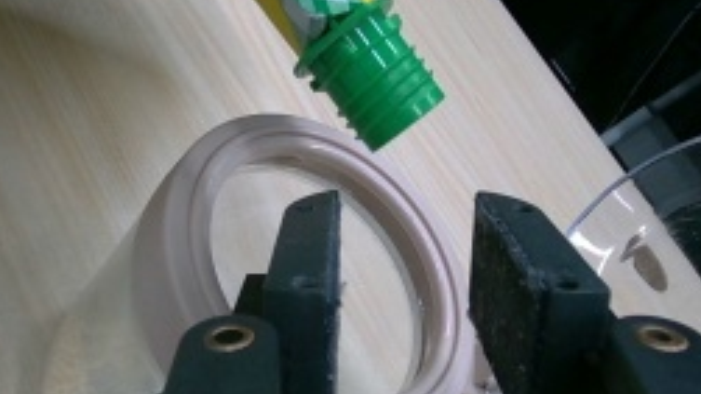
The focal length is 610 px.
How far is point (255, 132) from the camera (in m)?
0.139
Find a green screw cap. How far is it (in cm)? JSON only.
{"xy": [364, 65], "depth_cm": 11.3}
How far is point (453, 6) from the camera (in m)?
0.498
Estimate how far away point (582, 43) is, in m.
1.890
